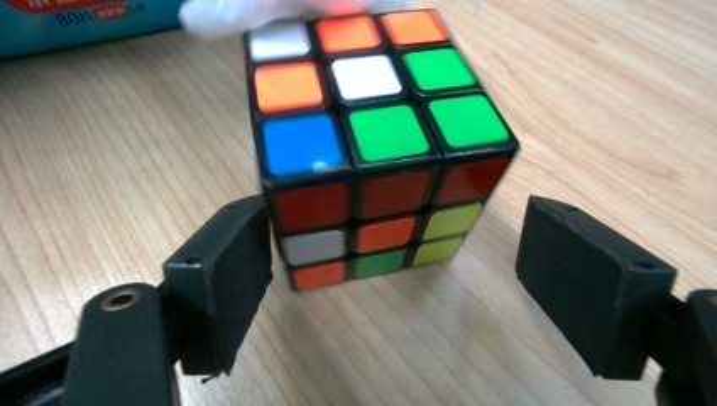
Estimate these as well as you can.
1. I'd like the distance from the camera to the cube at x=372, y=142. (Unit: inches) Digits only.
2.6
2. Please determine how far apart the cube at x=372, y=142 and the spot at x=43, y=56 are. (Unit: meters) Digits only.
0.193
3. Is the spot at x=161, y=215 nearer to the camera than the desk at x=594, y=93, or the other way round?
spot at x=161, y=215
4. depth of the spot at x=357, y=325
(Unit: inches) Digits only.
4.3
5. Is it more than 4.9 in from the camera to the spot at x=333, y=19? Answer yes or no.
no
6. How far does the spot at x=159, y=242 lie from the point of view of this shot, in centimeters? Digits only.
12.2
